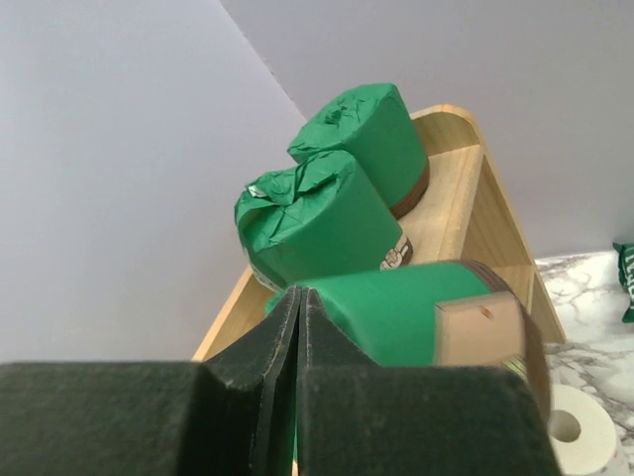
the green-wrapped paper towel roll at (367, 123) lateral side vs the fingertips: Right
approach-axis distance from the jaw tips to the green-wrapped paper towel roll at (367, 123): 22.2 cm
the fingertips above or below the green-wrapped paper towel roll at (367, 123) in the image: Below
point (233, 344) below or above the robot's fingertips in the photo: Below
